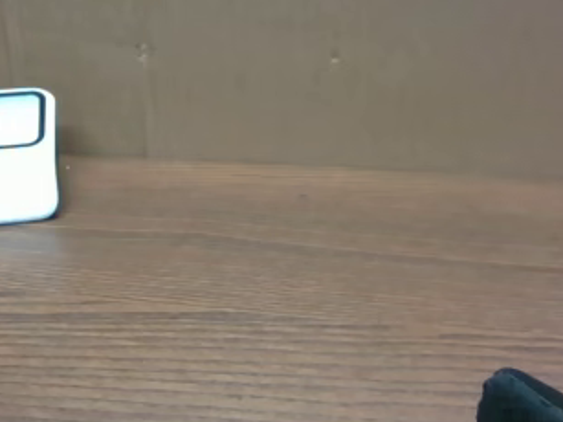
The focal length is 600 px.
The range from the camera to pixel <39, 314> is 40 cm.
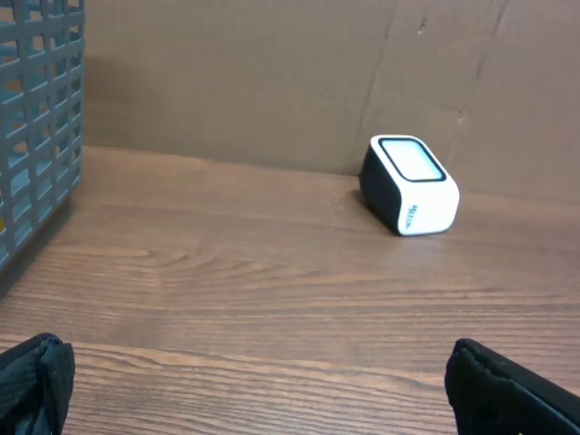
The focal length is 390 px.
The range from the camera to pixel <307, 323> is 34 cm.
